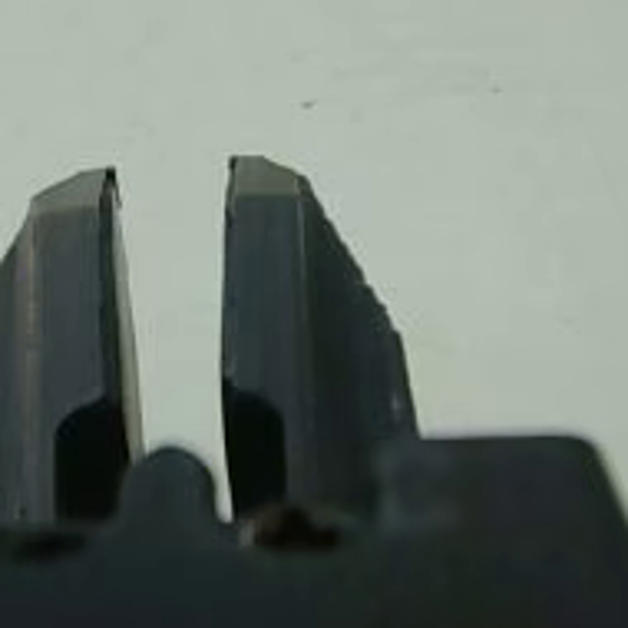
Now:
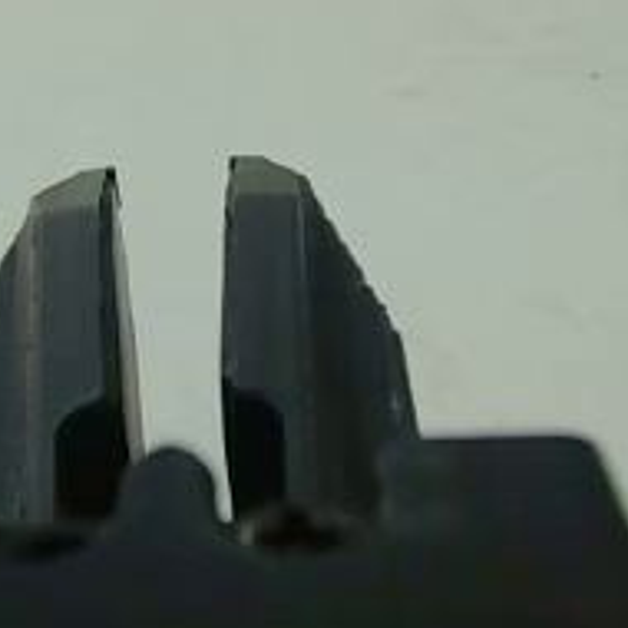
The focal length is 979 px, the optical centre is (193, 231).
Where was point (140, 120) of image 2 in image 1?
[45, 127]
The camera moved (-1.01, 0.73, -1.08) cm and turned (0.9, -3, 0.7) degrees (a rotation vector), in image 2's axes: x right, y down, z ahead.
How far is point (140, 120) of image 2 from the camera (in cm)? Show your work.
In image 1: (45, 127)
Lens distortion: small
Without the rotation = (45, 127) rotated by (-0.9, 3, -0.7) degrees = (96, 145)
Parallax in x = 96 - 140 = -44 px
Pixels from centre = 96 - 193 = -97 px
Depth = (focal length × move right - pixels from centre × move ahead) / parallax = (979 × (-1.01) - (-97) × (-1.08)) / (-44) = (-988.79 - 104.76) / (-44) = -1093.55 / (-44) = 24.9 cm
